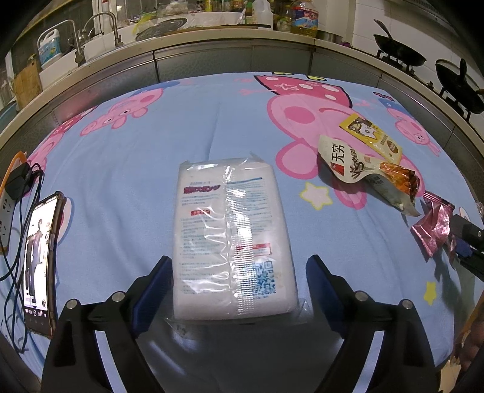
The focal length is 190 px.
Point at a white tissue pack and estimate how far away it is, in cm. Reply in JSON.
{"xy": [234, 269], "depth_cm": 8.5}
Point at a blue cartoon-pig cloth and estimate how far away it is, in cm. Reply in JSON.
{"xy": [115, 158], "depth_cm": 17.8}
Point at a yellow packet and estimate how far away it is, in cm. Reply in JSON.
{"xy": [370, 134], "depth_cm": 19.8}
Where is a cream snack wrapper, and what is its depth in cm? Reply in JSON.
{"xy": [397, 183], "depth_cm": 13.1}
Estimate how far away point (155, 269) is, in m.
0.09
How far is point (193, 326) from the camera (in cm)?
9.4
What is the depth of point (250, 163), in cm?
11.6
